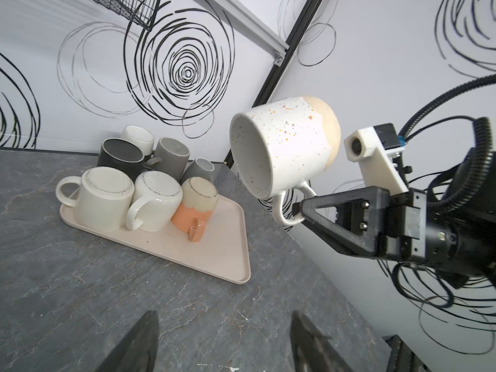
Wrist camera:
Please say distance from gripper finger tip until the tray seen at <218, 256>. (Unit: m)
Approx. 0.402m.
How much more forward travel do the fingers need to be level with the black mug seen at <121, 155> (m)?
Approx. 0.354m.
How far in front of the tool tip does the speckled mug seen at <287, 134> sit along the approach axis, ignoring sideways offset (m)?
Approx. 0.143m.
Looking at the gripper, is the black mug seen at <121, 155> off to its left or its right?
Left.
